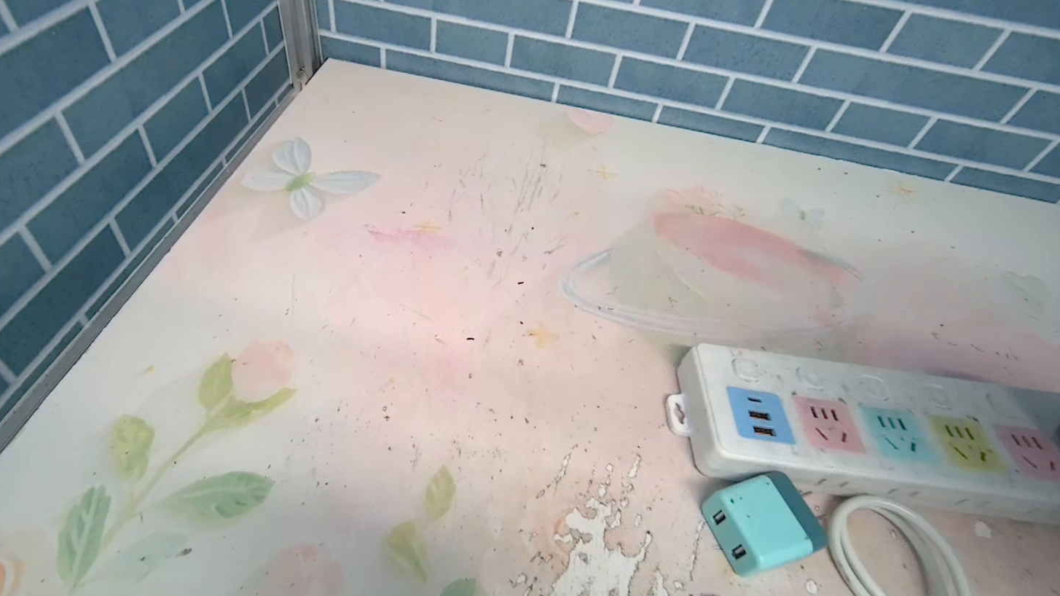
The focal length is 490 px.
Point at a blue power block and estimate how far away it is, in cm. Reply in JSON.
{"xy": [765, 526], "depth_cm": 26.0}
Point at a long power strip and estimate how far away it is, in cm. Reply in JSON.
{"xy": [915, 438], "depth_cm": 29.5}
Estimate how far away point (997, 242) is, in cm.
47.8
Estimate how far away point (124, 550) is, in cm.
24.9
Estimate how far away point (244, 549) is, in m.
0.255
